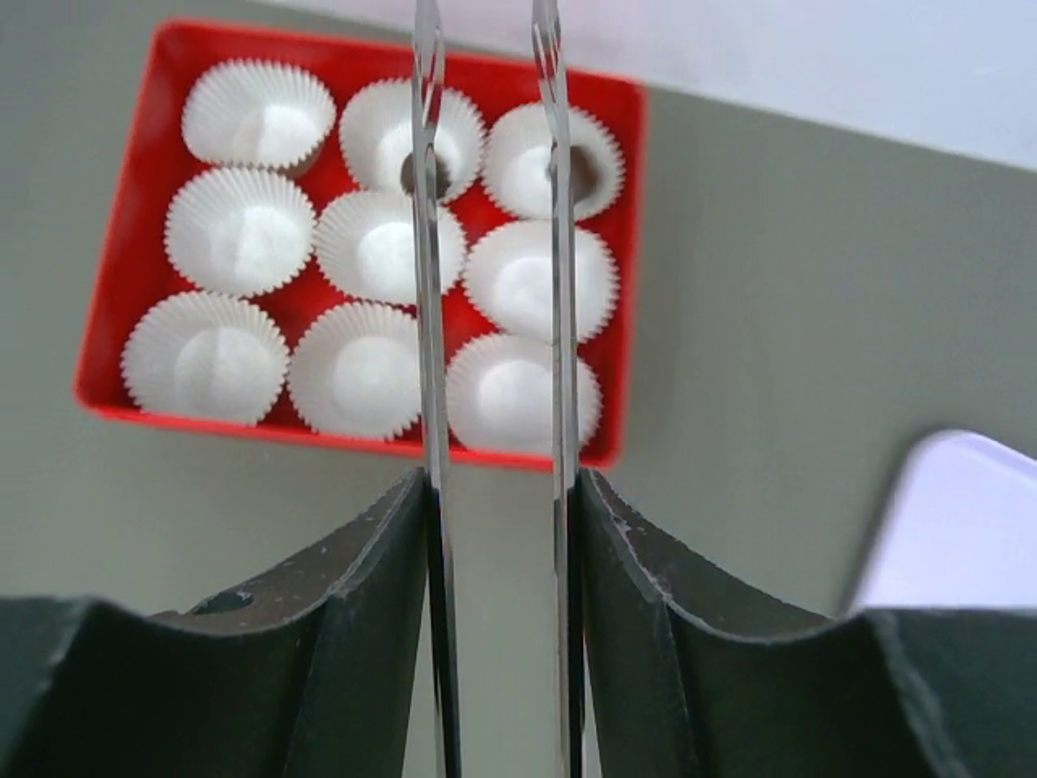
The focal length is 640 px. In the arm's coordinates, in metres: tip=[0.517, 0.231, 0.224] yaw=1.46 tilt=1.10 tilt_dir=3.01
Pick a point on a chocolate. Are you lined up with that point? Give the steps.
Chocolate: at (409, 162)
Going straight down, the gripper lands at: (489, 513)
Error right in the image: about -0.048 m
Error up in the image: about 0.191 m
Image right, in the arm's axes = (cos(yaw), sin(yaw)) = (cos(1.46), sin(1.46)) = (0.111, 0.994)
Image up, in the arm's axes = (-sin(yaw), cos(yaw)) = (-0.994, 0.111)
Move = error right * image right + error up * image up = -0.048 * (0.111, 0.994) + 0.191 * (-0.994, 0.111) = (-0.195, -0.027) m
Target = tip + move = (0.517, 0.231) + (-0.195, -0.027) = (0.322, 0.204) m
Length of the move = sqrt((-0.195)^2 + (-0.027)^2) = 0.197 m
Lined up (within 0.02 m)? 0.197 >= 0.02, so no
